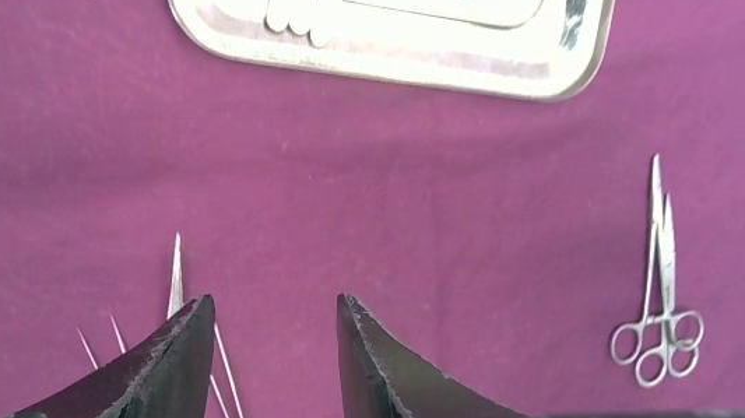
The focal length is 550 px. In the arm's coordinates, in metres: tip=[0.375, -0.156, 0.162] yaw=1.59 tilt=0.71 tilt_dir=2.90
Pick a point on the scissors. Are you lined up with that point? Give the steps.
Scissors: at (663, 248)
Where the gripper would land if it went straight down: (227, 214)
Error right in the picture: about 0.290 m
Error up in the picture: about -0.032 m
Picture right, in the arm's axes = (cos(yaw), sin(yaw)) = (cos(1.59), sin(1.59)) = (-0.019, 1.000)
Picture up, in the arm's axes = (-sin(yaw), cos(yaw)) = (-1.000, -0.019)
Move = error right * picture right + error up * picture up = 0.290 * (-0.019, 1.000) + (-0.032) * (-1.000, -0.019) = (0.026, 0.291) m
New position = tip + move = (0.375, -0.156) + (0.026, 0.291) = (0.401, 0.135) m
Distance to move = sqrt(0.026^2 + 0.291^2) = 0.292 m
Lined up (within 0.02 m)? 0.292 >= 0.02, so no
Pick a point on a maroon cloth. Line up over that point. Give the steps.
Maroon cloth: at (44, 129)
Where the gripper would land if it went straight down: (227, 214)
Error right in the picture: about -0.086 m
Error up in the picture: about 0.044 m
Picture right, in the arm's axes = (cos(yaw), sin(yaw)) = (cos(1.59), sin(1.59)) = (-0.019, 1.000)
Picture up, in the arm's axes = (-sin(yaw), cos(yaw)) = (-1.000, -0.019)
Move = error right * picture right + error up * picture up = -0.086 * (-0.019, 1.000) + 0.044 * (-1.000, -0.019) = (-0.042, -0.087) m
New position = tip + move = (0.375, -0.156) + (-0.042, -0.087) = (0.333, -0.243) m
Distance to move = sqrt((-0.042)^2 + (-0.087)^2) = 0.097 m
Lined up before moving (within 0.02 m)? 0.097 >= 0.02, so no
